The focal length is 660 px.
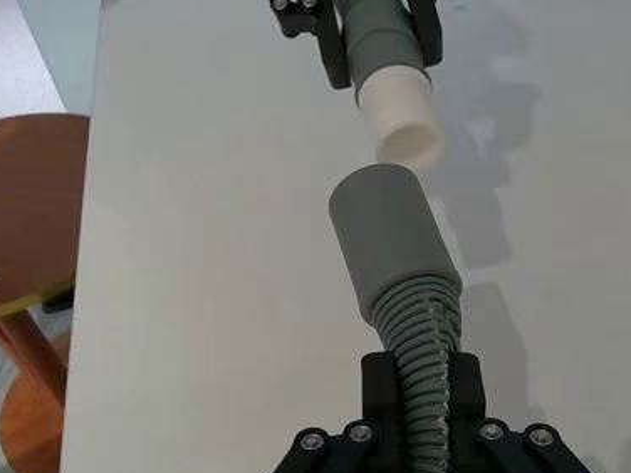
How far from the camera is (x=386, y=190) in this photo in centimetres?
18.9

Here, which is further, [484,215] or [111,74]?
[111,74]

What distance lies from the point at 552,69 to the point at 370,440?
304 millimetres

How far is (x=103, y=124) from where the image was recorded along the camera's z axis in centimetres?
40.8

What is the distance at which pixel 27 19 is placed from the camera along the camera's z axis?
0.873 meters

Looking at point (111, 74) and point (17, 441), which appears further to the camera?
point (17, 441)

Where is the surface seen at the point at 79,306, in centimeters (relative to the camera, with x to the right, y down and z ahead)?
(-10.7, 3.3, 31.5)

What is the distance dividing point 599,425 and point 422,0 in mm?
172

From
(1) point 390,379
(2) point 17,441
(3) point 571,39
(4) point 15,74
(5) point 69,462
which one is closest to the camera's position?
(1) point 390,379

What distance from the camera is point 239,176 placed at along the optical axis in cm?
35.4

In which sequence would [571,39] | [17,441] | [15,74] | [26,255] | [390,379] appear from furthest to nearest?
1. [15,74]
2. [17,441]
3. [26,255]
4. [571,39]
5. [390,379]

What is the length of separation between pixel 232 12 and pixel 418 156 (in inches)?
11.95

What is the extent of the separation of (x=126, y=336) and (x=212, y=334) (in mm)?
40

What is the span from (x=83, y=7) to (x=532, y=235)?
752 mm

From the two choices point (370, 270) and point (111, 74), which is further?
point (111, 74)

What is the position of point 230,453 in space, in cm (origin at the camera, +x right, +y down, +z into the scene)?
(-3.2, 8.4, 25.3)

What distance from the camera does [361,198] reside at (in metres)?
0.190

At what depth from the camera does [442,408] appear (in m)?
0.155

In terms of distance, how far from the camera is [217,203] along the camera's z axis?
343 millimetres

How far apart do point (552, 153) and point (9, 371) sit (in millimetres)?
1095

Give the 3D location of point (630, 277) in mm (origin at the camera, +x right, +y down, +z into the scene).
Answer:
(140, 18, 279)

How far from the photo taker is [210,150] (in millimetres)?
374

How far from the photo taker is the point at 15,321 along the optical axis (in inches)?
32.83
